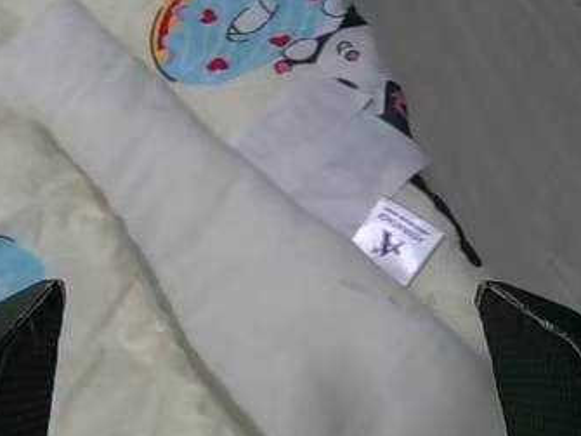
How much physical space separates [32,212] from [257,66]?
191 mm

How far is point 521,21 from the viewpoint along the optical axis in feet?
3.477

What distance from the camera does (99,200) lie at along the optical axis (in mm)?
425

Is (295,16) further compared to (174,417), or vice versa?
(295,16)

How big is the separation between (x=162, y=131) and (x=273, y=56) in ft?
0.342

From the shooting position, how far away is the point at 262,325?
0.387 m

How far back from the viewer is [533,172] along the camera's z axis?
0.944m

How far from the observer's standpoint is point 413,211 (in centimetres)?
42.2

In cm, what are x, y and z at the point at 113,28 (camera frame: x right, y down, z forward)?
(-13.6, -14.5, 52.5)

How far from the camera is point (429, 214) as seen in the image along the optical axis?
1.385 ft

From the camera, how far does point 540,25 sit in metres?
1.053

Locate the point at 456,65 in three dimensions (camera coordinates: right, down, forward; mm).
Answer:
(236, -219, 1035)

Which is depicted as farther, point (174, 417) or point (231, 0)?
point (231, 0)

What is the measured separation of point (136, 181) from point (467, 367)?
0.733ft

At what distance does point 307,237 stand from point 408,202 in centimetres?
6.6

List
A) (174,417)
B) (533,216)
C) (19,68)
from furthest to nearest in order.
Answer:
(533,216)
(19,68)
(174,417)

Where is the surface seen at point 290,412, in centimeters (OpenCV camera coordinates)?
(-0.1, 10.0, 36.3)

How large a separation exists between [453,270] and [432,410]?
89mm

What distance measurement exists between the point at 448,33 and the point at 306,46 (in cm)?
61.9

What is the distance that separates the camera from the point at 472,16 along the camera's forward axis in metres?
1.076

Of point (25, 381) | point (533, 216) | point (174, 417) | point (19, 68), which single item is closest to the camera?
point (25, 381)

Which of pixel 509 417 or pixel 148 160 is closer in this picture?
pixel 509 417

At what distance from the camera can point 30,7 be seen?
0.551 meters
